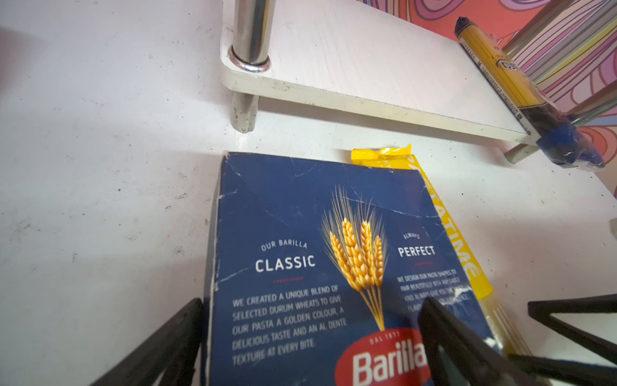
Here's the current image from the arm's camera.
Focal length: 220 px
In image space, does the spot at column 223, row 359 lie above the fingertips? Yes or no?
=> No
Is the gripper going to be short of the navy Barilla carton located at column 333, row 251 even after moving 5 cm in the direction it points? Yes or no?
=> No
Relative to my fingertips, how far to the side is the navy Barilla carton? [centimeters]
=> 1.2 cm right
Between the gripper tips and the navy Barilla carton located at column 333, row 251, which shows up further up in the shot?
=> The navy Barilla carton located at column 333, row 251
